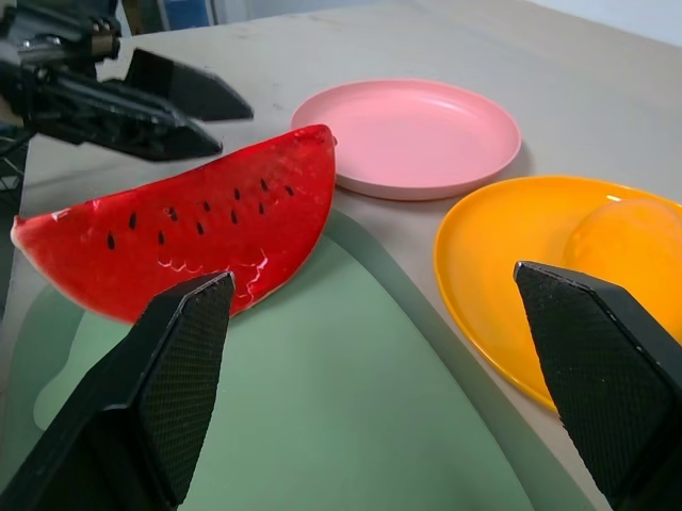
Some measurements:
Where in the image can you see the wedge?
(182, 228)

